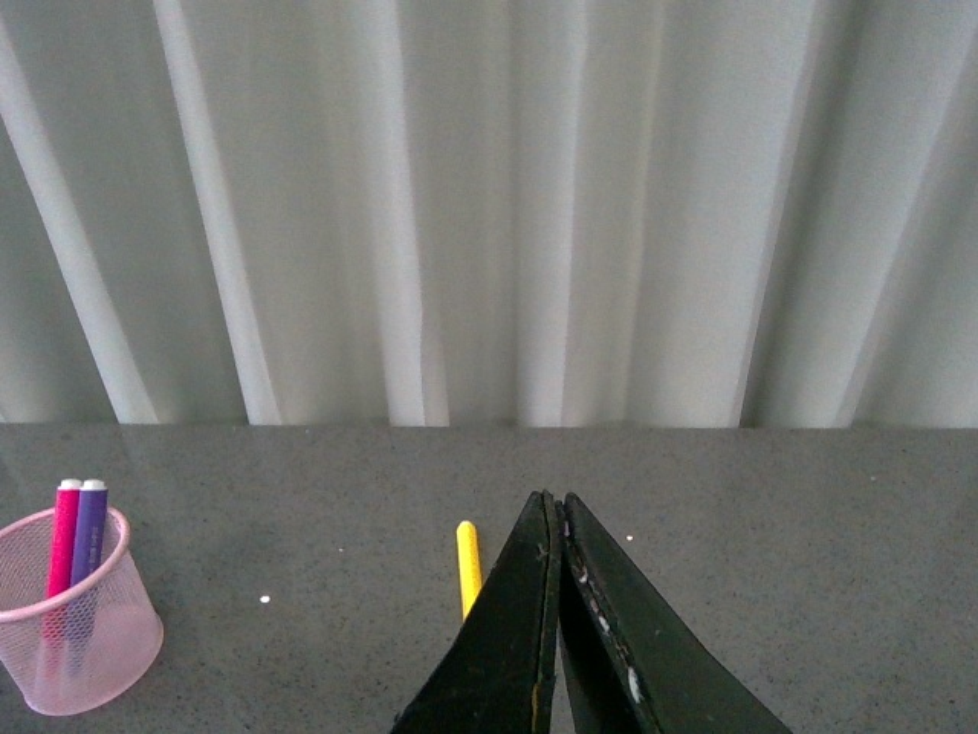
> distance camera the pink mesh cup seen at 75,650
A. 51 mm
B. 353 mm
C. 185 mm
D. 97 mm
B
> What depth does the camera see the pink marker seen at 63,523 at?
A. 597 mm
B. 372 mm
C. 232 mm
B
